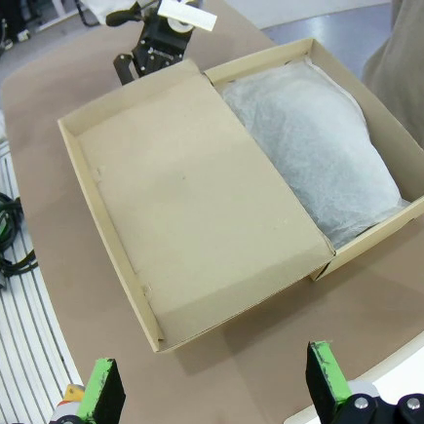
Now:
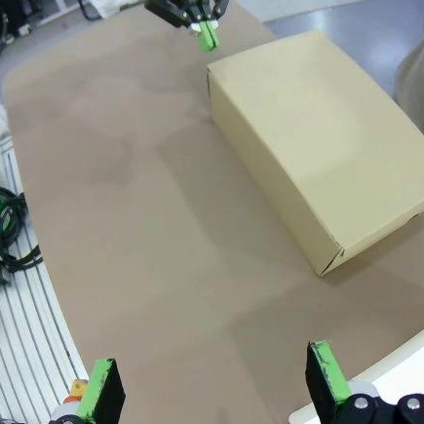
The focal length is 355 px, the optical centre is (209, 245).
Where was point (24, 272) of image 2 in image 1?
[20, 277]
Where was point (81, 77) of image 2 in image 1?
[78, 83]
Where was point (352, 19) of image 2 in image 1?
[349, 26]
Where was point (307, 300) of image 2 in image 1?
[302, 305]
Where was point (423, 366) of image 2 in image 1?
[419, 370]
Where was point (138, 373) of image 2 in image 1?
[132, 378]
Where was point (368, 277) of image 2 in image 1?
[364, 282]
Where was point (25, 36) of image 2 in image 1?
[24, 42]
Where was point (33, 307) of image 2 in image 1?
[28, 312]
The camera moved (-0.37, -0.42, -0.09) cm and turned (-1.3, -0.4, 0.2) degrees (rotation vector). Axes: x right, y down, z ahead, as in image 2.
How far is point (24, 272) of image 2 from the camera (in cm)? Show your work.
Same point in image 1: (20, 277)
Lens distortion: too large to triangulate
Depth ~ 63.5 cm
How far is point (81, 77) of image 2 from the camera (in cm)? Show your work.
Same point in image 1: (78, 83)
Lens distortion: too large to triangulate
Depth ~ 72.6 cm
